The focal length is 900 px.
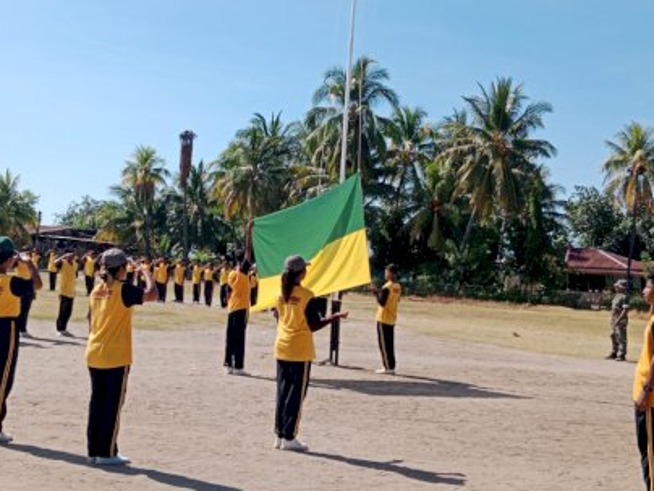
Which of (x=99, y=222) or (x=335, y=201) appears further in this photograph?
(x=99, y=222)

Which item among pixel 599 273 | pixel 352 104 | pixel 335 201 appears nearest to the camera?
pixel 335 201

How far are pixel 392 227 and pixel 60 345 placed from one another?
4338 centimetres

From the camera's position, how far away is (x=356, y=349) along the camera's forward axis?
2110 centimetres

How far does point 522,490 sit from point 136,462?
133 inches

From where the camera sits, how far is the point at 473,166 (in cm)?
5571

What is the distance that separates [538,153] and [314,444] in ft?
167

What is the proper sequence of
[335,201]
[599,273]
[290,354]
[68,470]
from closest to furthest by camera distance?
[68,470] < [290,354] < [335,201] < [599,273]

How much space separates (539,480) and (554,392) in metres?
7.07

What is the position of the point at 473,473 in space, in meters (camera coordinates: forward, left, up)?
(8.47, -1.35, -2.12)

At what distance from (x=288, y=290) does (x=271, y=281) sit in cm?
536

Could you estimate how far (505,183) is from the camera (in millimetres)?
55127

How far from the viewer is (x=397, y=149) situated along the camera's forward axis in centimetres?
5992

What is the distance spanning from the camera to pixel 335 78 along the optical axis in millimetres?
57978

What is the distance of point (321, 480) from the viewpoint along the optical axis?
7776mm

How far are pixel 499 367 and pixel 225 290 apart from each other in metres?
17.1

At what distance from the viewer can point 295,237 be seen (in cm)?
1465

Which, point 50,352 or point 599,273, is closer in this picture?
point 50,352

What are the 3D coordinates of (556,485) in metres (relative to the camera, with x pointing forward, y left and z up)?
(8.21, -2.04, -2.14)

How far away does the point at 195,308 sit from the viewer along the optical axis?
110 feet

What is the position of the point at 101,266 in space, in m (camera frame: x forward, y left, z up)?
(7.87, 1.99, -0.19)

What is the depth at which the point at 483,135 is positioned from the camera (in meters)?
57.1

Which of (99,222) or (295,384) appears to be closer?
(295,384)
